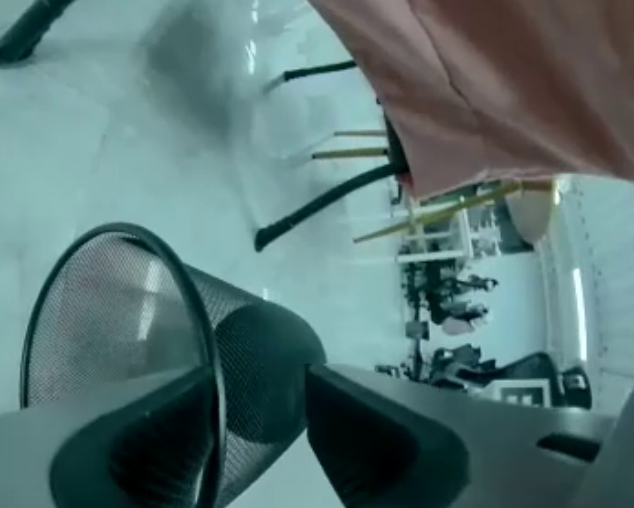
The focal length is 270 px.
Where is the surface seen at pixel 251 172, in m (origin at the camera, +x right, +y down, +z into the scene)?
(-0.129, -0.164, 0.527)

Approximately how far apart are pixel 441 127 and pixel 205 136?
349mm

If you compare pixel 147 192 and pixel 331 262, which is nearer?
pixel 147 192

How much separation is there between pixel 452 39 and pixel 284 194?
500 millimetres

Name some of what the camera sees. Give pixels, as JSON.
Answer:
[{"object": "rim wire", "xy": [216, 386]}]

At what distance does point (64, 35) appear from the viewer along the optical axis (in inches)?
6.97

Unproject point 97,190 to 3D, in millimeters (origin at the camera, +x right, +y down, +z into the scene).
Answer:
(-236, -69, 236)

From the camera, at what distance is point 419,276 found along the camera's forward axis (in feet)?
11.441

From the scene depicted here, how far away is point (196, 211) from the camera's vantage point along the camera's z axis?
0.381 metres

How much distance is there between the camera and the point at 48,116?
0.178 m

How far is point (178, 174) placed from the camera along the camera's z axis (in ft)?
1.149

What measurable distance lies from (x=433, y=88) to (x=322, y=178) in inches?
27.56

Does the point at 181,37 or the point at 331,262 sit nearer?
the point at 181,37

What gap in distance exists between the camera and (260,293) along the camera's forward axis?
1.729ft

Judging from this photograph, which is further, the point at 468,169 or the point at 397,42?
the point at 468,169

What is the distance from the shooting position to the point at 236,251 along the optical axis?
46.7 cm

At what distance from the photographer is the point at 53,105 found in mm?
181

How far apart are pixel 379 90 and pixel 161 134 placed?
0.288m
